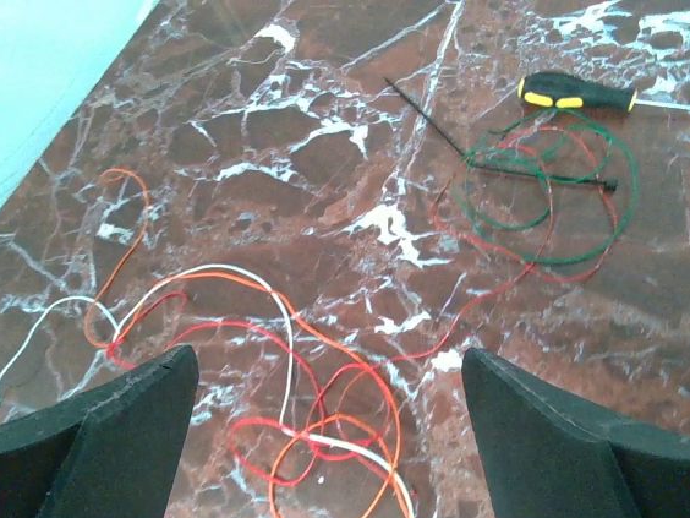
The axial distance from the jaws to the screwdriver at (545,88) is 11.1 inches.
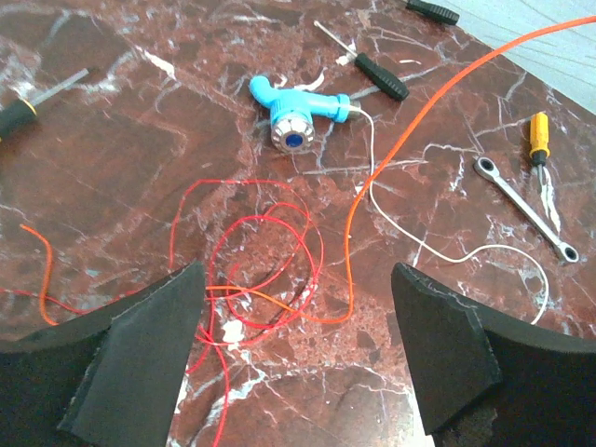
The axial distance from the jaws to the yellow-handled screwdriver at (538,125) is 11.0 inches.
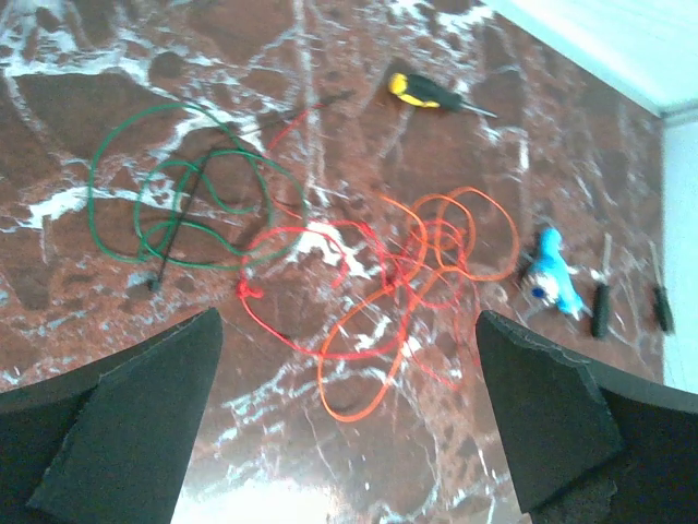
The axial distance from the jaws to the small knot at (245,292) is 3.8 inches.
